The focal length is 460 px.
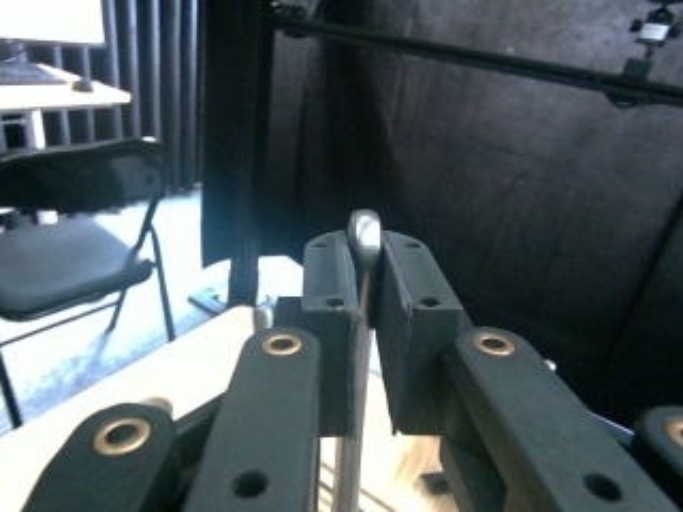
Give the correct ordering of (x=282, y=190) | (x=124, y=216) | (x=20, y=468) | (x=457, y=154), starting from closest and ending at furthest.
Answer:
(x=20, y=468)
(x=457, y=154)
(x=282, y=190)
(x=124, y=216)

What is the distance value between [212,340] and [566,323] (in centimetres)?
100.0

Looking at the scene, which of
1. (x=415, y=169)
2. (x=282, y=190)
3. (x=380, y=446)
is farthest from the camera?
(x=282, y=190)

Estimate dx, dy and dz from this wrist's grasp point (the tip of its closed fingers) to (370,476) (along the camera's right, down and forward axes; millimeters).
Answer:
(28, 239, 404)

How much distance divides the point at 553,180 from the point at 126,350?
1.35 m

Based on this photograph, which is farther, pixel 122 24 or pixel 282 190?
pixel 122 24

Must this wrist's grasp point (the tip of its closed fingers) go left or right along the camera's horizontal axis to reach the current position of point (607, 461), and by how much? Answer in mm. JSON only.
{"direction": "right", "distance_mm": 25}

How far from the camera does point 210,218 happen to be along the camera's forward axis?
1651 mm

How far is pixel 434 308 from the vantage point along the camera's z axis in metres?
0.08

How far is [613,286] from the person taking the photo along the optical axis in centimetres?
118.6

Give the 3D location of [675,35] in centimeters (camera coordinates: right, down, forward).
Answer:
(68.4, -45.4, 98.0)

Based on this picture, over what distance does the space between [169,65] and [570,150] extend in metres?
1.99

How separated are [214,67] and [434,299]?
1.52 meters

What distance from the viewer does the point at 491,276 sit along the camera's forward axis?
1.36 metres

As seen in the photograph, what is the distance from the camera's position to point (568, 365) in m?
1.31

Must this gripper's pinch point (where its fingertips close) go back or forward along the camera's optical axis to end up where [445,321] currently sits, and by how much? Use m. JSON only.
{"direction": "back", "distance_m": 0.037}

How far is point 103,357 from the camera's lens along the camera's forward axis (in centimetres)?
140.9

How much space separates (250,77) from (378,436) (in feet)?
3.83

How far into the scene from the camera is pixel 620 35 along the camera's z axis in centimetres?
103.6

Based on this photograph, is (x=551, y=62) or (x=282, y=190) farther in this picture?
(x=282, y=190)

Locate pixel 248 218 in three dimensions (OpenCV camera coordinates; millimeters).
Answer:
(-325, -130, 1604)

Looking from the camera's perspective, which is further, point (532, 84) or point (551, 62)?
point (532, 84)

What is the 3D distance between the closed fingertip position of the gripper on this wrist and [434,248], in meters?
1.36

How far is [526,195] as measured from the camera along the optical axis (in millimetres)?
1246

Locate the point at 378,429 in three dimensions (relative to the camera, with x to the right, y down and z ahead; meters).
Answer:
(0.046, 0.217, 0.581)

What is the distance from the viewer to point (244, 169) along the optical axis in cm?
152.7

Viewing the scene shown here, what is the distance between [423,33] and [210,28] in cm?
63.0
